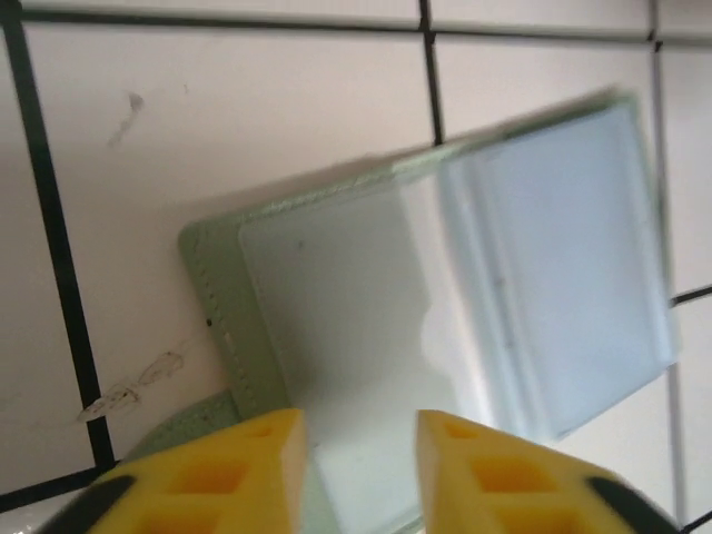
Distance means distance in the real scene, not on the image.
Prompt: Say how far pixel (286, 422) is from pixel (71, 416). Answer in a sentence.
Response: It's about 2.0 inches.

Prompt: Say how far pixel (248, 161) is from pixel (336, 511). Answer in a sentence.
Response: It's about 3.7 inches.

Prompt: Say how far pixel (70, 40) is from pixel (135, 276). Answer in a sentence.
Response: It's about 2.0 inches.

